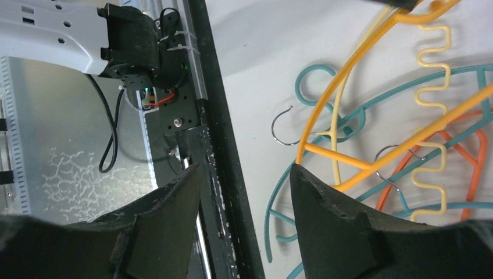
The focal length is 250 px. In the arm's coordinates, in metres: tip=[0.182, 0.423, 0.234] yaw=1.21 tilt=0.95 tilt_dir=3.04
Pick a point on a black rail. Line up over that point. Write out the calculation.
Black rail: pixel (218, 151)
Going straight down, the gripper lands at: (299, 153)
Error right in the image: about -0.130 m
Error up in the image: about 0.001 m
Image right, in the arm's axes = (cos(yaw), sin(yaw)) = (cos(1.21), sin(1.21)) = (0.353, 0.936)
Image up, in the arm's axes = (-sin(yaw), cos(yaw)) = (-0.936, 0.353)
Move = error right * image right + error up * image up = -0.130 * (0.353, 0.936) + 0.001 * (-0.936, 0.353) = (-0.047, -0.121) m
Target = tip + move = (0.182, 0.423) + (-0.047, -0.121) = (0.135, 0.302) m
Distance to move = sqrt((-0.047)^2 + (-0.121)^2) = 0.130 m
Lined up to begin with (within 0.02 m)? 0.130 >= 0.02, so no
